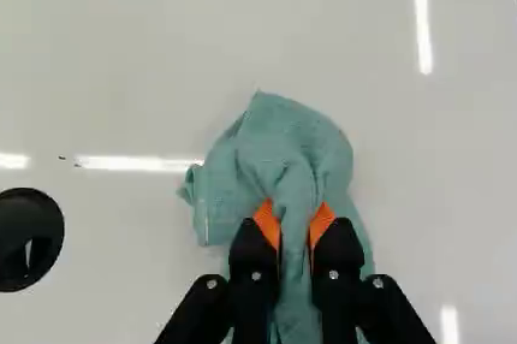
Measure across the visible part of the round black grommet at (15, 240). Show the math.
Real size ≈ 9.1 cm
Edge pixels: (15, 188), (15, 291)
Size in the image = 291 - 188 = 103 px
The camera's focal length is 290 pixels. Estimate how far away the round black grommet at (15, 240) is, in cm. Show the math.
Depth = focal length * real size / size in the image = 290 * 9.1 / 103 = 25.6 cm
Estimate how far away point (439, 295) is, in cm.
24.5
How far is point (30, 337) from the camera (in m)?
0.23
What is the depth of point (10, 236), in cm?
25.1
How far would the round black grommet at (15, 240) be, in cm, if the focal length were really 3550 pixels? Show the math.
Depth = focal length * real size / size in the image = 3550 * 9.1 / 103 = 313.6 cm
